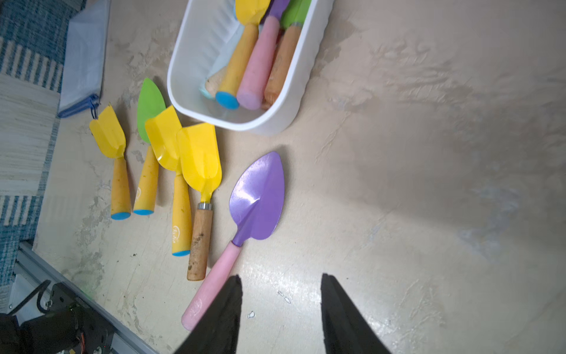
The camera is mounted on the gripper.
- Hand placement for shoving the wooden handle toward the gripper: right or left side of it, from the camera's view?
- Left
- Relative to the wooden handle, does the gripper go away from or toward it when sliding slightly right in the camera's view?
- Away from
